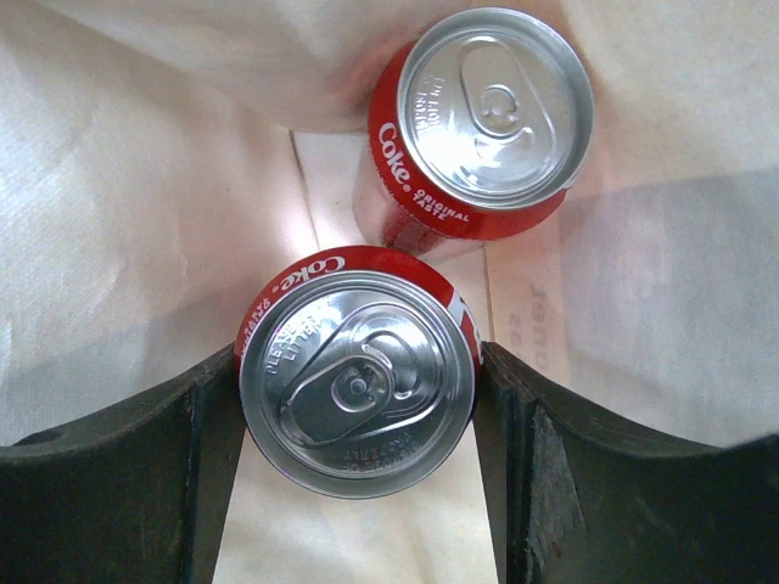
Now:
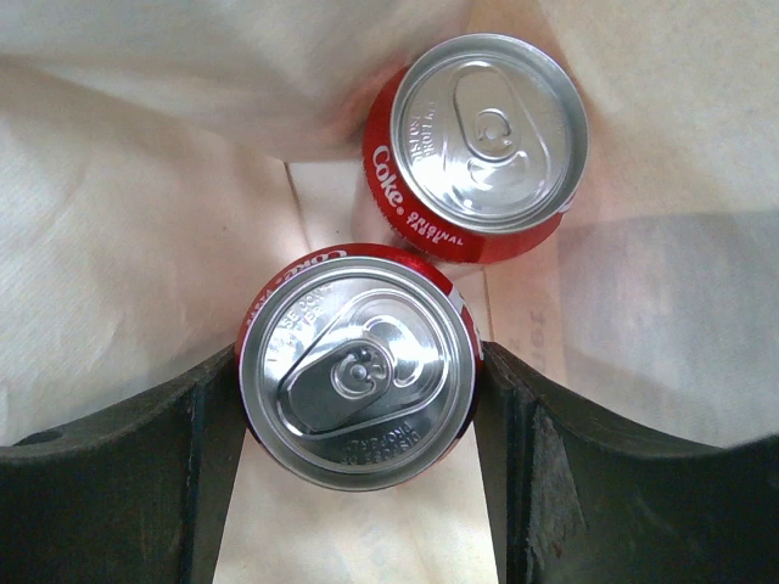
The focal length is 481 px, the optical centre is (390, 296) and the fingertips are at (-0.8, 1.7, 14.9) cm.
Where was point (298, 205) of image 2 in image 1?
[302, 174]
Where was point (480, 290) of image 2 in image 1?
[480, 267]
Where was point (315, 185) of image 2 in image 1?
[320, 156]
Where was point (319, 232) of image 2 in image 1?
[321, 203]
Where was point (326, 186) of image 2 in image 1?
[331, 158]
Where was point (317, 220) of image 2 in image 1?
[320, 190]
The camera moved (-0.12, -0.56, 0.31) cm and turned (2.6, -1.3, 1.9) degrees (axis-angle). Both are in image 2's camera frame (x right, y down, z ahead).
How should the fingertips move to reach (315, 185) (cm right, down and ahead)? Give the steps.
Match in image 1: (320, 156)
Lens distortion: too large to triangulate
Estimated depth ≈ 21.5 cm
Right of the camera = (x - centre x) × depth / focal length = (315 - 390) × 21.5 / 481 = -3.4 cm
Down from the camera = (y - centre y) × depth / focal length = (185 - 296) × 21.5 / 481 = -5.0 cm
Offset = (right, down, depth) - fingertips = (-3.4, -5.0, 21.5) - (-0.8, 1.7, 14.9) = (-2.6, -6.7, 6.6) cm
Is that point where the fingertips would close? no
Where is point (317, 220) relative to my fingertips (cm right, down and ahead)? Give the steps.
Match in image 1: (320, 190)
Lens distortion: too large to triangulate
Estimated depth ≈ 21.5 cm
Right of the camera = (x - centre x) × depth / focal length = (317 - 390) × 21.5 / 481 = -3.3 cm
Down from the camera = (y - centre y) × depth / focal length = (220 - 296) × 21.5 / 481 = -3.4 cm
Offset = (right, down, depth) - fingertips = (-3.3, -3.4, 21.5) - (-0.8, 1.7, 14.9) = (-2.5, -5.1, 6.6) cm
Is that point where the fingertips would close? no
